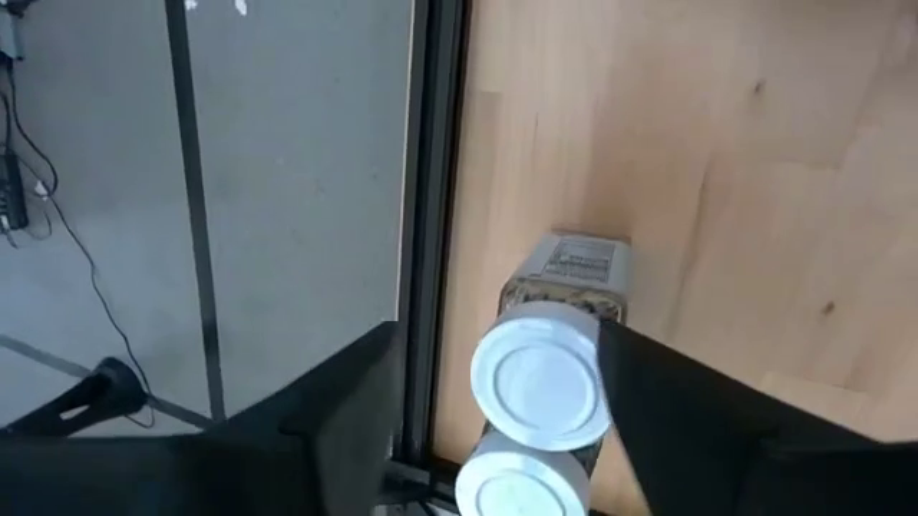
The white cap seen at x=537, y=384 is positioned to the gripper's right.
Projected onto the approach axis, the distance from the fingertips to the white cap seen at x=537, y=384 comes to 16 millimetres.
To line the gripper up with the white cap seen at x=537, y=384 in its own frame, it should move 11 millimetres right and 22 millimetres down.
